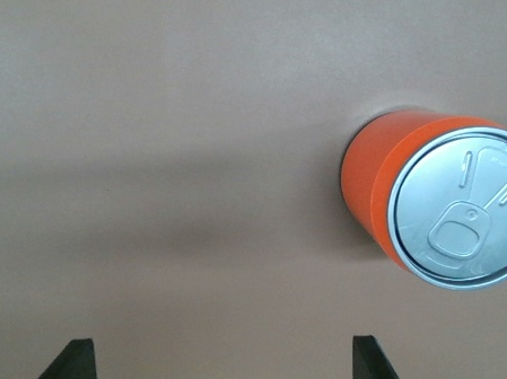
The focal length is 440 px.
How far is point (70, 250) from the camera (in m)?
0.657
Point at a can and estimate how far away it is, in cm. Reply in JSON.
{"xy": [452, 193], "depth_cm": 42.2}
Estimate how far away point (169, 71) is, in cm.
59.9
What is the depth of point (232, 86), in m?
0.602
